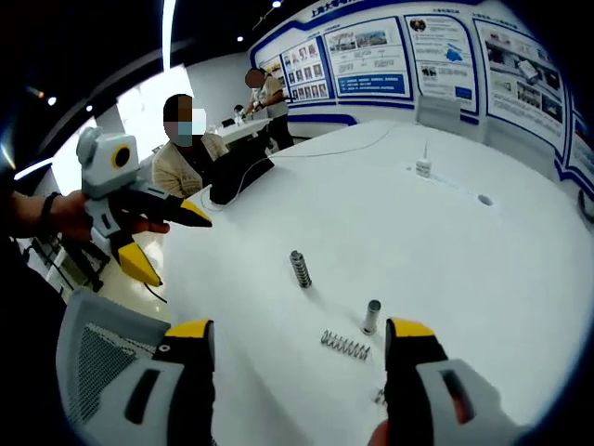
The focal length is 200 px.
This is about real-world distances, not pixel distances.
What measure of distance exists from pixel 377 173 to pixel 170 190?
79.1 cm

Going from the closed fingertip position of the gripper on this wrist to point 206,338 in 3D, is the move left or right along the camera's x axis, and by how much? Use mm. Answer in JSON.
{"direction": "left", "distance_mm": 57}

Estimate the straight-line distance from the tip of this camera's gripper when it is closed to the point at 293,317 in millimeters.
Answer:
98

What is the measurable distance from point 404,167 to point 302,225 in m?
0.32

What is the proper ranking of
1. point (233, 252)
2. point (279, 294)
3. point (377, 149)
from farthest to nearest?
point (377, 149)
point (233, 252)
point (279, 294)

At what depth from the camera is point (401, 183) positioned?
38.2 cm

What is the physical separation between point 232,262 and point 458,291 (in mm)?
337

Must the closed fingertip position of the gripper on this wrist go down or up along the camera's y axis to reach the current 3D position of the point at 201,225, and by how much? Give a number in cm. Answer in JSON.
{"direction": "up", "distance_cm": 6.8}

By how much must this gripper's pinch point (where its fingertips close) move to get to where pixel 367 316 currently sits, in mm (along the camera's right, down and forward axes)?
(56, 16, 32)

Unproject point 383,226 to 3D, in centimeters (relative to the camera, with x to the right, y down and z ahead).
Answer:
(13.4, -0.6, 29.5)

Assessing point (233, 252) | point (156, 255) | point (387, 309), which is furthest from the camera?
point (156, 255)

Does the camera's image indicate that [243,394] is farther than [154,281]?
Yes

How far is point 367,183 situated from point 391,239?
0.584 feet

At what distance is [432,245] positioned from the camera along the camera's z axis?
0.791 ft

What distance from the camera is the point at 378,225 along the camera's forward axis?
0.988 feet

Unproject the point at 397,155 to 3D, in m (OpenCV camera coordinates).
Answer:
(0.286, -0.220, 0.497)

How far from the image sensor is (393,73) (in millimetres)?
1439

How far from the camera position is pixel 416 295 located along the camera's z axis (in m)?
0.20

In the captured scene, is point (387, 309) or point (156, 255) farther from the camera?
point (156, 255)

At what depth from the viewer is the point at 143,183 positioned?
0.19 m

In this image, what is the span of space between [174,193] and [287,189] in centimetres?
58.0

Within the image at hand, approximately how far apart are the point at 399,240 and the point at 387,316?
0.12 metres

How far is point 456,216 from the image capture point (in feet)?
0.88

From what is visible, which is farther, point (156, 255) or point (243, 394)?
point (156, 255)

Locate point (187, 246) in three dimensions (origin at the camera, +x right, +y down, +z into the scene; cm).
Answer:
(-24.3, 3.6, 37.1)

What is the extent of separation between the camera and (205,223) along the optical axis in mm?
223

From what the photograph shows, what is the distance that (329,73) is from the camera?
2100mm
